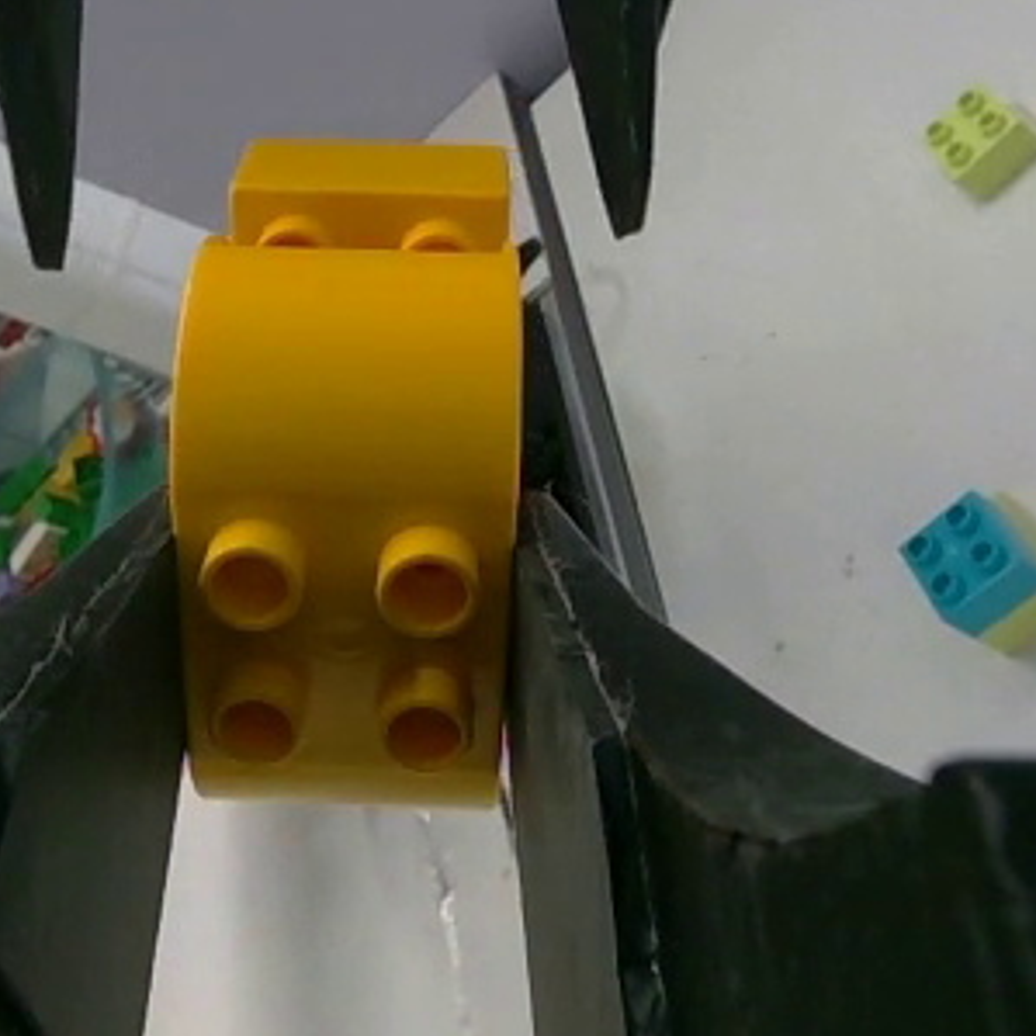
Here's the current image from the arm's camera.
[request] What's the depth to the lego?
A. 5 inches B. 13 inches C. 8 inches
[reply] A. 5 inches
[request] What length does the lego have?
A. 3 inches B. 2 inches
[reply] A. 3 inches
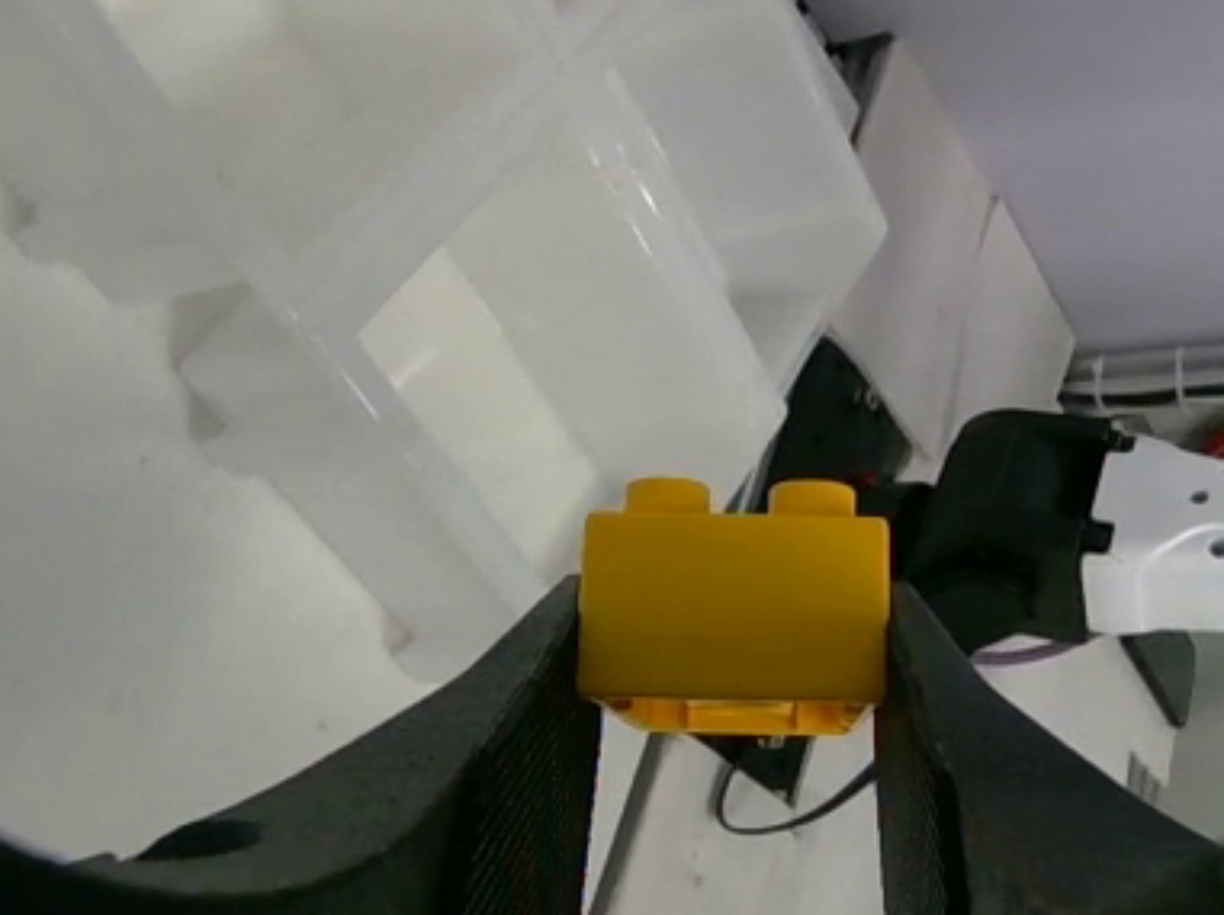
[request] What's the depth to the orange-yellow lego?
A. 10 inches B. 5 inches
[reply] B. 5 inches
